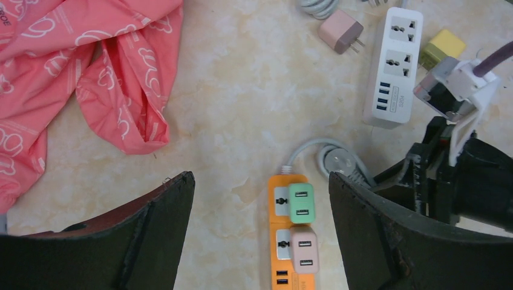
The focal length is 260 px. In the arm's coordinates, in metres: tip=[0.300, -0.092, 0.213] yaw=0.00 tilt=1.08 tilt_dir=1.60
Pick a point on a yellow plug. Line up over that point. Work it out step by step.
Yellow plug: at (446, 45)
Spot straight below the gripper: (269, 190)
Error right in the image ≈ 0.234 m
Error up in the image ≈ 0.187 m
Image right, in the arm's axes = (cos(yaw), sin(yaw)) = (cos(0.00), sin(0.00)) = (1.000, 0.000)
Image up, in the arm's axes = (-sin(yaw), cos(yaw)) = (0.000, 1.000)
Move = error right × image right + error up × image up = 0.234 × (1.000, 0.000) + 0.187 × (0.000, 1.000) = (0.234, 0.187) m
Target = tip + move = (0.300, -0.092) + (0.234, 0.187) = (0.534, 0.095) m
Length of the move = √(0.234² + 0.187²) = 0.300 m
Already lined up (within 0.02 m)? 0.300 ≥ 0.02, so no
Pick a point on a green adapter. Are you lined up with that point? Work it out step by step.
Green adapter: at (302, 200)
Spot straight below the gripper: (269, 190)
Error right in the image ≈ 0.037 m
Error up in the image ≈ -0.012 m
Image right, in the arm's axes = (cos(yaw), sin(yaw)) = (cos(0.00), sin(0.00)) = (1.000, 0.000)
Image up, in the arm's axes = (-sin(yaw), cos(yaw)) = (0.000, 1.000)
Move = error right × image right + error up × image up = 0.037 × (1.000, 0.000) + (-0.012) × (0.000, 1.000) = (0.037, -0.012) m
Target = tip + move = (0.300, -0.092) + (0.037, -0.012) = (0.337, -0.104) m
Length of the move = √(0.037² + (-0.012)²) = 0.039 m
Lined up (within 0.02 m)? 0.039 ≥ 0.02, so no
